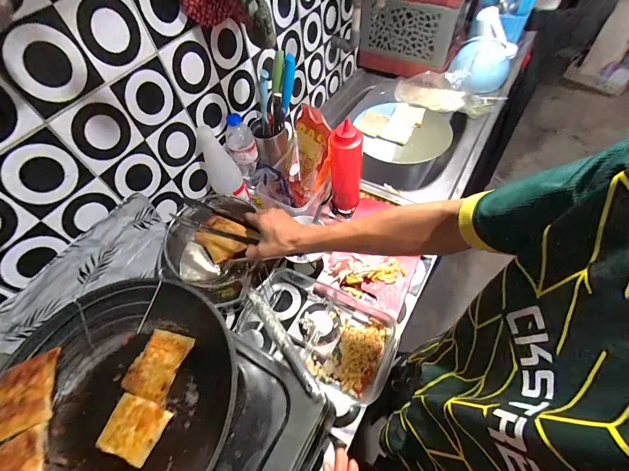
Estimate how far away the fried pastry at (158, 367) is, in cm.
44.6
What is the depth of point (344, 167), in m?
0.679
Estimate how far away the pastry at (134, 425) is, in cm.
40.2
